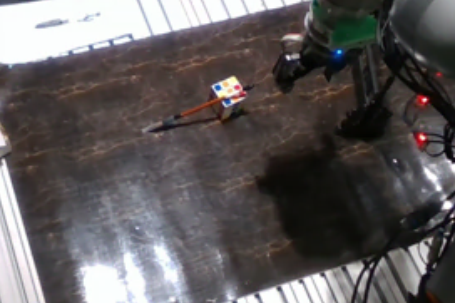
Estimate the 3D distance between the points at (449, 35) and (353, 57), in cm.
45.6
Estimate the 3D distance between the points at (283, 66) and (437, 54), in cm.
41.5
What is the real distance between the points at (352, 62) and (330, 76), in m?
0.055
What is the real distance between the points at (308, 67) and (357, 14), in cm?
17.7
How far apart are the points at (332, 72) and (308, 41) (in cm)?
14.3
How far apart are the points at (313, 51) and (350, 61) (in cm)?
11.6
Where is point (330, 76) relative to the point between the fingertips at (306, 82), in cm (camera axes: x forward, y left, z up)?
0.2, -4.2, 1.2
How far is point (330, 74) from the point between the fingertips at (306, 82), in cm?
4.4
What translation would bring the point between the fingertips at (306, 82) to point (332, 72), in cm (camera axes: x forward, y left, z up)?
-0.7, -4.3, 1.7
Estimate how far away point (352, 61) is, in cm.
129.1
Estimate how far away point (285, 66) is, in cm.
123.5
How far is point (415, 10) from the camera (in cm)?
85.9
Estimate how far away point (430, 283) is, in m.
0.942
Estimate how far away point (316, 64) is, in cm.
124.5
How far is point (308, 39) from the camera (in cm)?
120.3
